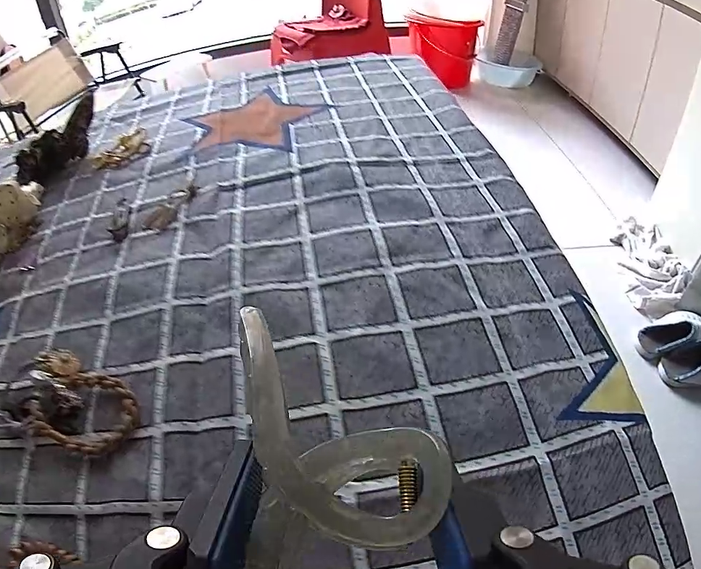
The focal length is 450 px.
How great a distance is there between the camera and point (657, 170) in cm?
118.4

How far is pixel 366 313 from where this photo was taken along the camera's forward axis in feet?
0.76

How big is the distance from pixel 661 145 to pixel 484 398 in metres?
1.42

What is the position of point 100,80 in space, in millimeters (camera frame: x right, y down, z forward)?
(-1018, -888, 1510)

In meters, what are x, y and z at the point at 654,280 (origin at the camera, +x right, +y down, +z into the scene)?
(0.778, -0.036, 0.953)

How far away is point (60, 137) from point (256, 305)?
0.31 meters

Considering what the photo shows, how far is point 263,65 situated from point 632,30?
1.51 m

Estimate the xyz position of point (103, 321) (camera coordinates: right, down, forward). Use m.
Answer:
(-0.149, 0.019, 0.240)

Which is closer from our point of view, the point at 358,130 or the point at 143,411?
the point at 143,411

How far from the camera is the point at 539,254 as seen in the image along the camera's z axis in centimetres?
25.8

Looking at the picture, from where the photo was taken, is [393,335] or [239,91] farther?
[239,91]

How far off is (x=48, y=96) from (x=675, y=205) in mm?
2123

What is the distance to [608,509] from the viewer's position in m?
0.15

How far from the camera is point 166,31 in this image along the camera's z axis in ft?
5.72

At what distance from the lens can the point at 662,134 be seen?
1104 mm

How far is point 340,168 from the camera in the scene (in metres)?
0.33

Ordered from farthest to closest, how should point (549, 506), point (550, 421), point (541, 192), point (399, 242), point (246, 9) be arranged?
1. point (246, 9)
2. point (541, 192)
3. point (399, 242)
4. point (550, 421)
5. point (549, 506)

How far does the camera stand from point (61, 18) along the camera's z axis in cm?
151.6

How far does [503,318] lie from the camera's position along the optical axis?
0.23 m

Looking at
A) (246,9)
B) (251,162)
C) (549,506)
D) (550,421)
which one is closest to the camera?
(549,506)

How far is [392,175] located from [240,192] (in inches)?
4.38

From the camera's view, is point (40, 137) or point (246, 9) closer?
point (40, 137)

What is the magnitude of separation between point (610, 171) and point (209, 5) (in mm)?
1807
